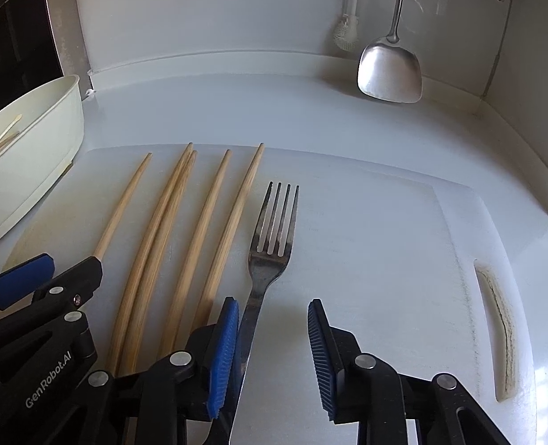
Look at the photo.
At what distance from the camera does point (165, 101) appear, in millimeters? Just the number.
325
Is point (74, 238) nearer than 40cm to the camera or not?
Yep
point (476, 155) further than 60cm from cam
Nope
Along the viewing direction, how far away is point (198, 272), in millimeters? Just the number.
140
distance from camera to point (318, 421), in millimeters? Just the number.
93
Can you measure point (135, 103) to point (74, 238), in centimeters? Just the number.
26.2
